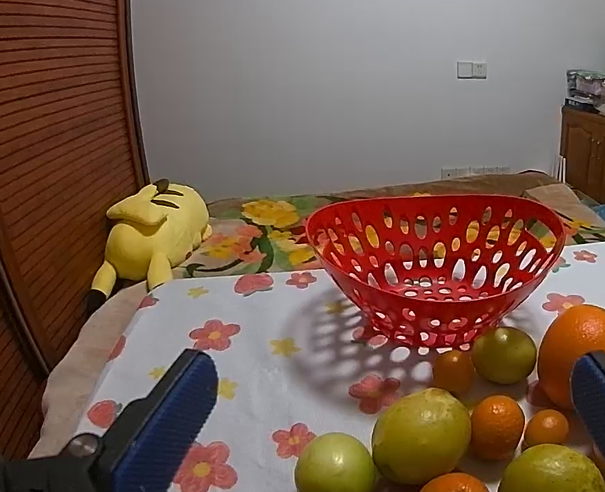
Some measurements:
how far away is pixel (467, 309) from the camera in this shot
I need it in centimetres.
29.2 centimetres.
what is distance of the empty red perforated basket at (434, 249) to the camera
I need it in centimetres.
47.9 centimetres.
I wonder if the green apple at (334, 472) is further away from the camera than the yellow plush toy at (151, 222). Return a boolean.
False
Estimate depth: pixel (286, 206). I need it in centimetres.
149.3 centimetres.
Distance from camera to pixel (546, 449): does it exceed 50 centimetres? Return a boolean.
False
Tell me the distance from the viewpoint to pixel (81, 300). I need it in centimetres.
90.5 centimetres.
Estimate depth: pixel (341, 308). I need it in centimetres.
44.6 centimetres.
